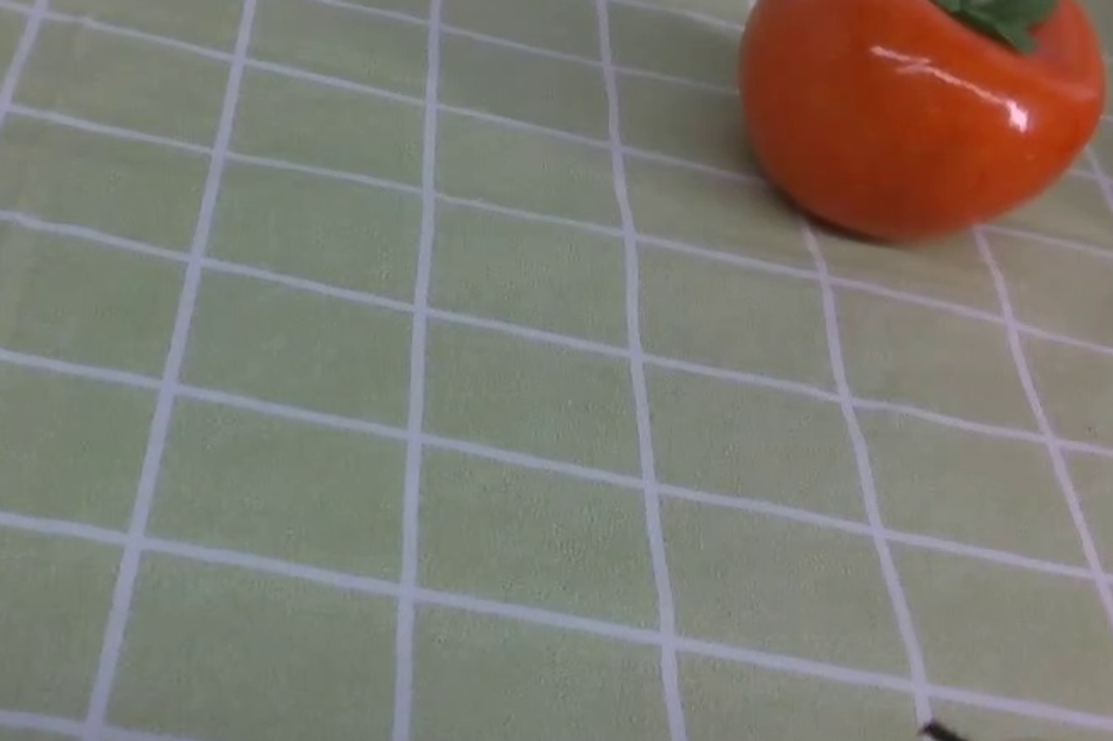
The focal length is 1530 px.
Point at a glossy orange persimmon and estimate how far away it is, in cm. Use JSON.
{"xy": [918, 80], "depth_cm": 33.4}
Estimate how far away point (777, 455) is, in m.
0.305
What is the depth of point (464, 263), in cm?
32.5
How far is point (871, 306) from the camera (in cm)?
35.2
